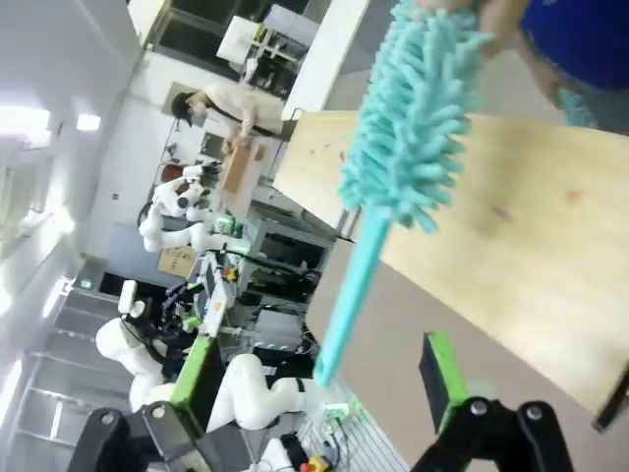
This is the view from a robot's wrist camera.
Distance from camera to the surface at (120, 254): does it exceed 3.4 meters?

Yes.

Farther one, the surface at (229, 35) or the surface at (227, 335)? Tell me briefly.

The surface at (229, 35), by depth.

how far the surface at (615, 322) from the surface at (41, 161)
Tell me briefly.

3.71 meters

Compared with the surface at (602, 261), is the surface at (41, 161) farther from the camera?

Yes.

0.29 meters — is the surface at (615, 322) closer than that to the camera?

Yes.

